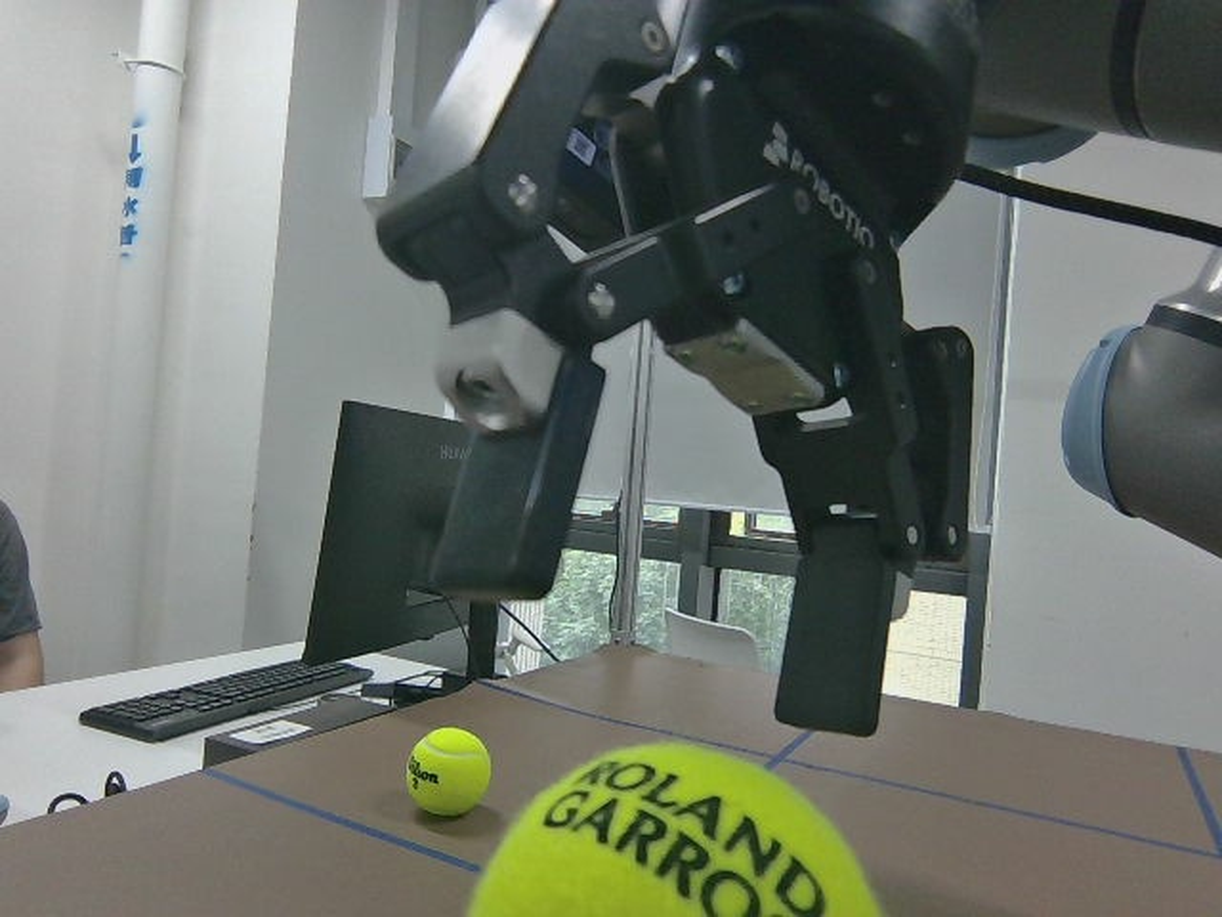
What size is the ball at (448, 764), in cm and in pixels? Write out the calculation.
Actual size ~ 6.8 cm
Edge pixels: (448, 726), (448, 814)
Apparent size = 814 - 726 = 88 px
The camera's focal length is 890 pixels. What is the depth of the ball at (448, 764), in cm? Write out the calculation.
Depth = focal length * actual size / apparent size = 890 * 6.8 / 88 = 68.8 cm
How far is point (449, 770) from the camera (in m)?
0.705
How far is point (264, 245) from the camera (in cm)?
238.3
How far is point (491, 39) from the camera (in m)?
0.135
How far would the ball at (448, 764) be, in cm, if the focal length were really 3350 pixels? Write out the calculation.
Depth = focal length * actual size / apparent size = 3350 * 6.8 / 88 = 258.9 cm
